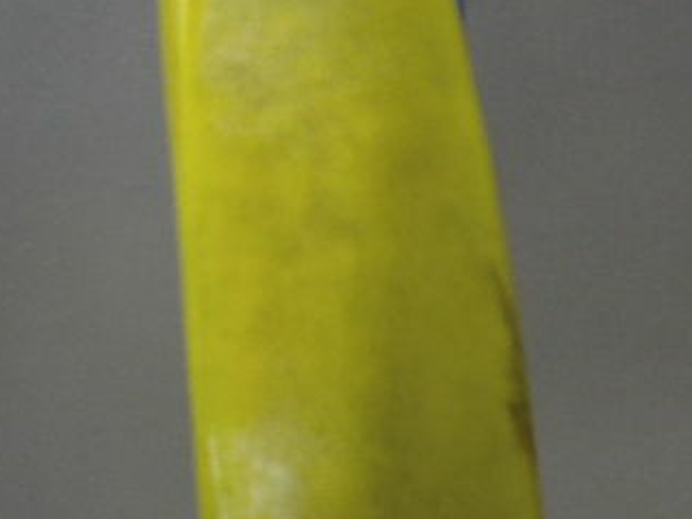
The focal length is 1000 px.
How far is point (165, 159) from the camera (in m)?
0.417
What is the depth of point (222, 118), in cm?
12.1
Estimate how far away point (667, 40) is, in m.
0.305
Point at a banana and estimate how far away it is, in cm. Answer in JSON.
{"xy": [363, 448], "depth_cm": 11.0}
